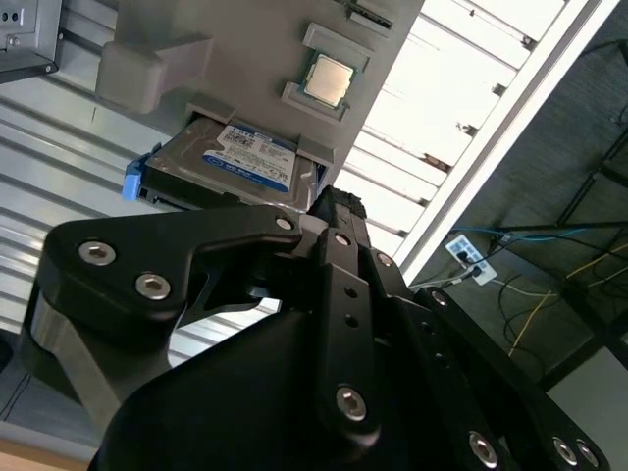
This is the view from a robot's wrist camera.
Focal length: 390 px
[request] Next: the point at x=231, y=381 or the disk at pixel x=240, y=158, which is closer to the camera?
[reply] The point at x=231, y=381
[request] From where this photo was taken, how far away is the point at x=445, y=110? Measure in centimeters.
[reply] 34.5 centimeters
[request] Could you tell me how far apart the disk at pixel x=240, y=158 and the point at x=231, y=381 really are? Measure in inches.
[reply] 8.6 inches
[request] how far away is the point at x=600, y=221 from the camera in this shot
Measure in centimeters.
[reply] 129.5 centimeters
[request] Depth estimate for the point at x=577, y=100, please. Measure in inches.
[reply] 44.6 inches
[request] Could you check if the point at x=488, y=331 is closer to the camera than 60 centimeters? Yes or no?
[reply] No
